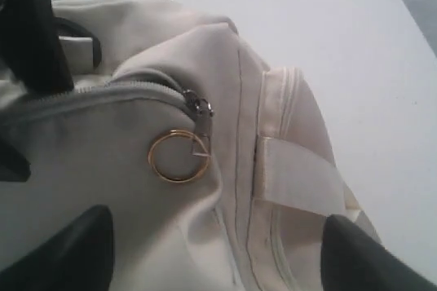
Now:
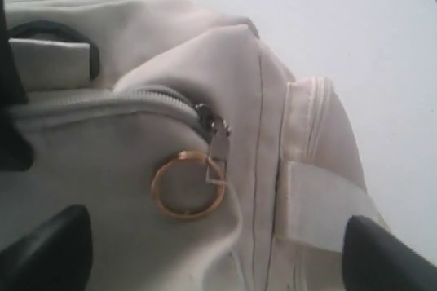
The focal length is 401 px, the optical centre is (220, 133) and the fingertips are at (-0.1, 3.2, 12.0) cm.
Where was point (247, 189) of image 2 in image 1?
[229, 159]
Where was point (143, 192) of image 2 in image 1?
[141, 163]
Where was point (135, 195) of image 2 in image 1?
[134, 165]
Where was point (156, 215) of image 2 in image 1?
[151, 181]
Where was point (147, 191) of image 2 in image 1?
[144, 162]
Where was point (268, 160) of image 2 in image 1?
[247, 136]
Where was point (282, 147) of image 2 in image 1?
[259, 125]
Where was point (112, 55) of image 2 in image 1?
[111, 46]
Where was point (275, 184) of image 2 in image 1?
[253, 156]
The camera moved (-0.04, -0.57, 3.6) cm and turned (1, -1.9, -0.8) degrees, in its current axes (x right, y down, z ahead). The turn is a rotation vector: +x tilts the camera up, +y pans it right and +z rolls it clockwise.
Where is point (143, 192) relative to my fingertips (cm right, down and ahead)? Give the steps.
In image 1: (141, 163)
Lens distortion: small
Without the rotation = (141, 163) rotated by (-1, 1.9, 0.8) degrees = (154, 169)
Shift in y = 169 - 192 = -23 px
Pixels from centre = 169 - 133 = 36 px
Depth = (focal length × move down - pixels from centre × move ahead) / shift = (401 × (-0.57) - 36 × 3.6) / (-23) = (-228.57 - 129.6) / (-23) = -358.17 / (-23) = 15.6 cm
Right of the camera = (x - centre x) × depth / focal length = (143 - 220) × 15.6 / 401 = -3.0 cm
Down from the camera = (y - centre y) × depth / focal length = (192 - 133) × 15.6 / 401 = 2.3 cm
Offset = (right, down, depth) - fingertips = (-3.0, 2.3, 15.6) - (-0.1, 3.2, 12.0) = (-2.9, -0.9, 3.6) cm
Is that point where the fingertips would close? no
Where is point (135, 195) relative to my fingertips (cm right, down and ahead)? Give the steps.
In image 1: (134, 165)
Lens distortion: small
Without the rotation = (134, 165) rotated by (-1, 1.9, 0.8) degrees = (147, 171)
Shift in y = 171 - 195 = -24 px
Pixels from centre = 171 - 133 = 38 px
Depth = (focal length × move down - pixels from centre × move ahead) / shift = (401 × (-0.57) - 38 × 3.6) / (-24) = (-228.57 - 136.8) / (-24) = -365.37 / (-24) = 15.2 cm
Right of the camera = (x - centre x) × depth / focal length = (135 - 220) × 15.2 / 401 = -3.2 cm
Down from the camera = (y - centre y) × depth / focal length = (195 - 133) × 15.2 / 401 = 2.4 cm
Offset = (right, down, depth) - fingertips = (-3.2, 2.4, 15.2) - (-0.1, 3.2, 12.0) = (-3.1, -0.8, 3.2) cm
Is that point where the fingertips would close? no
